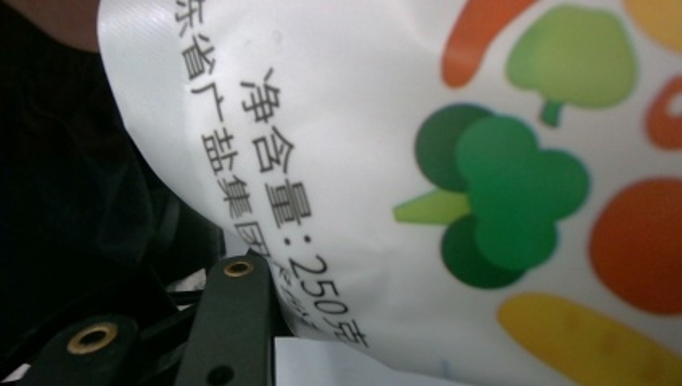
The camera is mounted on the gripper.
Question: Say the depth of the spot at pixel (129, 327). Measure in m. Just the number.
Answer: 0.066

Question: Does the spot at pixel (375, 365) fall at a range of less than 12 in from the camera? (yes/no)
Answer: yes

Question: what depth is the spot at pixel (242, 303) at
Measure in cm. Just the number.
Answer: 7.1

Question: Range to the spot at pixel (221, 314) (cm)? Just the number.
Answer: 6.8

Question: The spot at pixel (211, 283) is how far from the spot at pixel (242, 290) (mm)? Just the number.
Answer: 7

